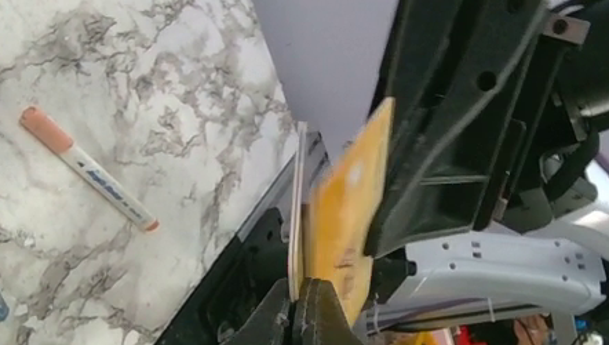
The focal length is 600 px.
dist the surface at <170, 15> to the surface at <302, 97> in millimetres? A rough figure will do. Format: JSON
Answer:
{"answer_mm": 297}
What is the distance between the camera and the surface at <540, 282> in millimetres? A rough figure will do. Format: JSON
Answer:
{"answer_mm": 514}
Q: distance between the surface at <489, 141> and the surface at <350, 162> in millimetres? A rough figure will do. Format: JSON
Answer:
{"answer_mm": 102}
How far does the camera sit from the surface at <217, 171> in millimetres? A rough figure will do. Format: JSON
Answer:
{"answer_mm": 553}
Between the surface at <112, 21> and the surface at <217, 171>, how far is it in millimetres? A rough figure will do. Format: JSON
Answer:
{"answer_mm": 160}
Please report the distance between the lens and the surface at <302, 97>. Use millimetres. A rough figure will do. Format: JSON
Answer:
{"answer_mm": 809}
